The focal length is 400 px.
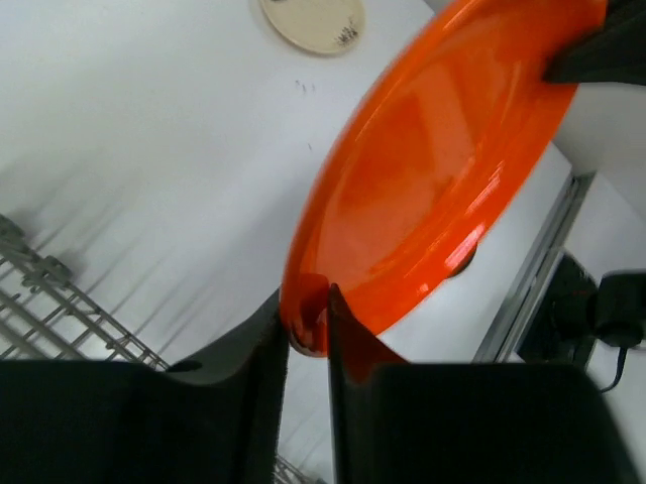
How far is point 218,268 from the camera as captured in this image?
418 millimetres

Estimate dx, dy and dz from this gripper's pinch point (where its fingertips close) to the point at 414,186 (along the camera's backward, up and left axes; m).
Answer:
(-0.011, 0.041, -0.043)

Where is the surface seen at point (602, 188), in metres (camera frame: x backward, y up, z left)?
(-0.686, 0.101, -0.488)

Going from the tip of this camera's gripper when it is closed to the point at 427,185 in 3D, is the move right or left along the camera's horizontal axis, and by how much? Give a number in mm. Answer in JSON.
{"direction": "right", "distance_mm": 50}

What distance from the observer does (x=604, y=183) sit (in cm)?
69.0

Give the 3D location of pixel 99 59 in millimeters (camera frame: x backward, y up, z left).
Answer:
(-415, 197, 237)

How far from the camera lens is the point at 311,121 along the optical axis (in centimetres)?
49.8

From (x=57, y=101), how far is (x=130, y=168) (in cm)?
9.5

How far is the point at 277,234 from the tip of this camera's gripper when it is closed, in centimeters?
30.6

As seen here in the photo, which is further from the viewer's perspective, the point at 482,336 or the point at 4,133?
the point at 482,336

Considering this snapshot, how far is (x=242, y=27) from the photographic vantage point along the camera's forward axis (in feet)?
1.606

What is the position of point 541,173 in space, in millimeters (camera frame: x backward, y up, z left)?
(-648, 118, -360)

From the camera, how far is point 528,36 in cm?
12.7

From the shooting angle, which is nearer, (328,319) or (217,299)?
(328,319)

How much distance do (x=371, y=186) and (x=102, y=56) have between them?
1.361ft

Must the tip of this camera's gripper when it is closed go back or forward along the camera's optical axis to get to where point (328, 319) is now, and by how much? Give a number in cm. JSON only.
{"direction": "back", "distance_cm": 3.6}

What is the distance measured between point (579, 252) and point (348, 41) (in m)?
0.484

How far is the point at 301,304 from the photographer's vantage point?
122mm

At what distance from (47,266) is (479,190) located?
1.103 feet

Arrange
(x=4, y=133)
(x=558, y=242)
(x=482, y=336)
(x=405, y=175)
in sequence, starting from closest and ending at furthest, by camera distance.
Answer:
(x=405, y=175)
(x=4, y=133)
(x=482, y=336)
(x=558, y=242)

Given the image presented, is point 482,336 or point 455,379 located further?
point 482,336

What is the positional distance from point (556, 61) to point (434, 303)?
402mm

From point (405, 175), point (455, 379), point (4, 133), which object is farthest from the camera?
point (4, 133)

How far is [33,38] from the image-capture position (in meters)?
0.395

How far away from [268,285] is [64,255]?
19.8cm

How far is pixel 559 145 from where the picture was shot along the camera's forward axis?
696 mm

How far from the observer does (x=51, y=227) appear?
0.367m
